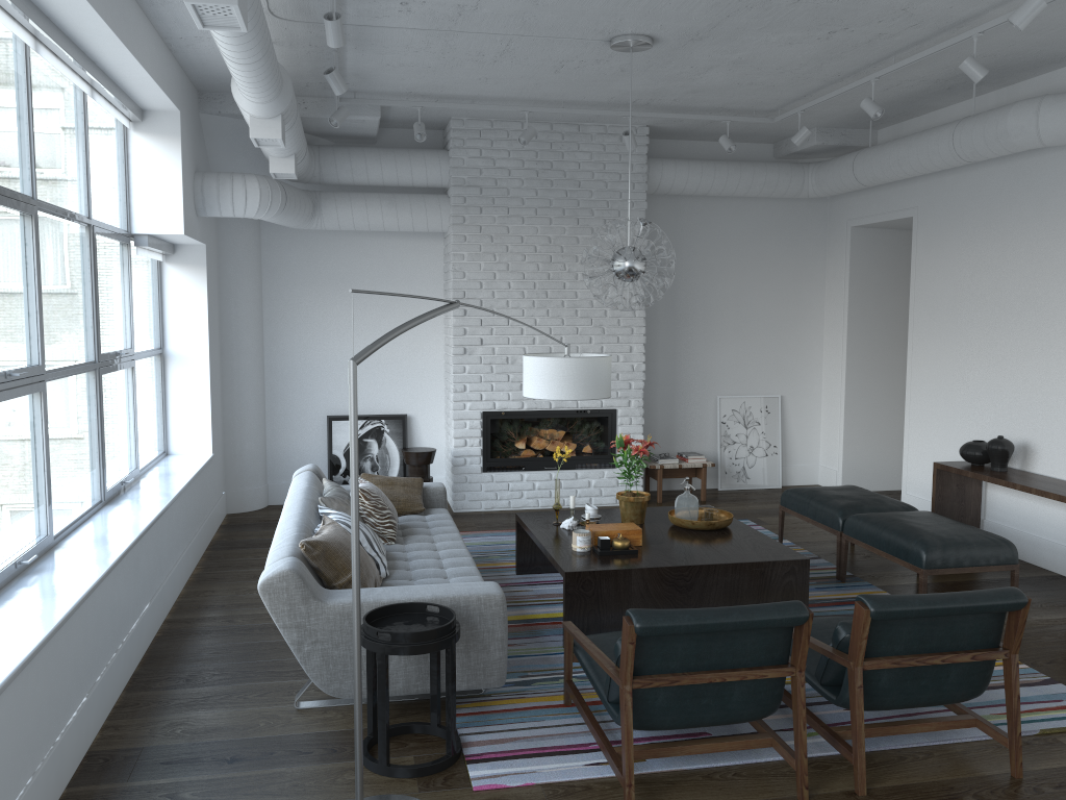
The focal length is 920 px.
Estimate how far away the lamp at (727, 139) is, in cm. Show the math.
Opposite edges: (726, 120), (734, 151)
Physical size ≈ 24.6 cm
Size in pixels = √((734 - 726)² + (151 - 120)²) = 32 px
Depth = focal length · physical size / size in pixels = 920 · 24.6 / 32 = 707.2 cm
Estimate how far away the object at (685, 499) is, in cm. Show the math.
Opposite edges: (689, 477), (685, 520)
Physical size ≈ 25.6 cm
Size in pixels = √((689 - 685)² + (520 - 477)²) = 43 px
Depth = focal length · physical size / size in pixels = 920 · 25.6 / 43 = 547.7 cm
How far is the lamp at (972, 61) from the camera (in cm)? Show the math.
Opposite edges: (976, 33), (976, 85)
Physical size ≈ 27.4 cm
Size in pixels = 85 - 33 = 52 px
Depth = focal length · physical size / size in pixels = 920 · 27.4 / 52 = 484.8 cm
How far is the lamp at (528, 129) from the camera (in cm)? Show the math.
Opposite edges: (528, 113), (519, 142)
Physical size ≈ 22.5 cm
Size in pixels = √((528 - 519)² + (142 - 113)²) = 30 px
Depth = focal length · physical size / size in pixels = 920 · 22.5 / 30 = 690.0 cm
